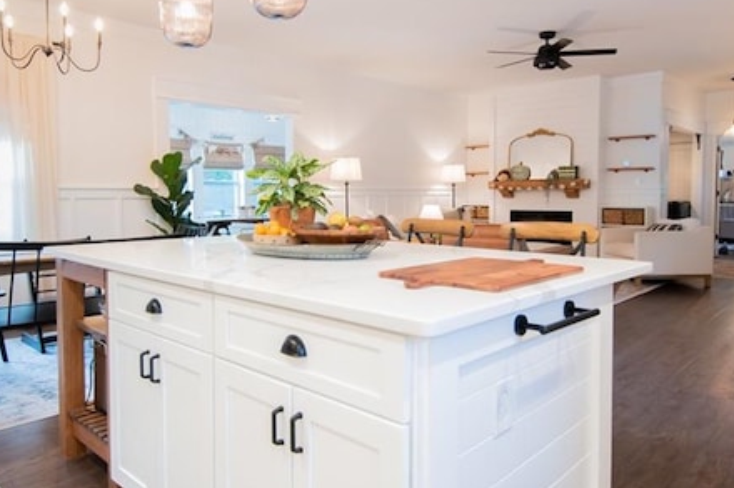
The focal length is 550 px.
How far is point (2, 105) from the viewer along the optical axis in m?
4.40

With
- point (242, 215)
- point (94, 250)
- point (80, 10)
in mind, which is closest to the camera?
point (94, 250)

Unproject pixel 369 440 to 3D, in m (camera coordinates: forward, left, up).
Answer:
(1.11, -0.01, -0.39)

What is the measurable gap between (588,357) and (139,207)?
15.5 feet

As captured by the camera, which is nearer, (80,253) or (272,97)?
(80,253)

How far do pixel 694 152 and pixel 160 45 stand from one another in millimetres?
8193

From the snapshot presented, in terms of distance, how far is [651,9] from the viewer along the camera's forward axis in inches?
186

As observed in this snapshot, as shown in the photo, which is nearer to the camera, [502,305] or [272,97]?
[502,305]

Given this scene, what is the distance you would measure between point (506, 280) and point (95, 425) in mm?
1796

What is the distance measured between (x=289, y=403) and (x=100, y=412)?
1.48 meters

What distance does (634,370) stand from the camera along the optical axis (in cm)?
346

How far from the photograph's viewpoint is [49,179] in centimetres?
463

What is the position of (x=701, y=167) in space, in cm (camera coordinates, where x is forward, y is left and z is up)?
(884, -542, 125)

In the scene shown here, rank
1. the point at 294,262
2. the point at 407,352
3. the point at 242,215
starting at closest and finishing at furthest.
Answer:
the point at 407,352 < the point at 294,262 < the point at 242,215

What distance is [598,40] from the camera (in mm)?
5760

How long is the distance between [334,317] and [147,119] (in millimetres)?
4814

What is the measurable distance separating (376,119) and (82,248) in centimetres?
577

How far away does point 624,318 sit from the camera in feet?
15.8

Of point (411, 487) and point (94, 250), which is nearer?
point (411, 487)

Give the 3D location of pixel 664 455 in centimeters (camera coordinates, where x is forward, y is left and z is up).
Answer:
(237, -127, -90)

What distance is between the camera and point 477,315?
3.53ft

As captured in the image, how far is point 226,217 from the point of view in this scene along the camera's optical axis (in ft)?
20.6

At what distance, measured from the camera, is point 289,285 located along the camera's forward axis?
1350 mm
